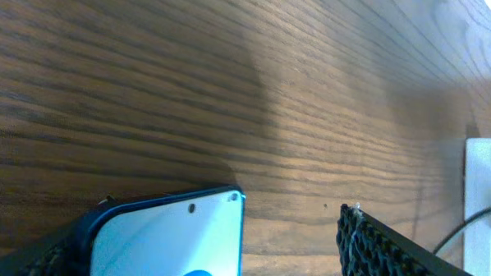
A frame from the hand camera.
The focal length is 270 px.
If I wanted my jaws lined up with the phone seen at <171, 235>, how far would I slide sideways? 2.0 cm left, roughly.
Vertically, in the gripper's view, how far is the phone seen at <171, 235> from the jaws' center line? Moving 0.5 cm down aligns it.
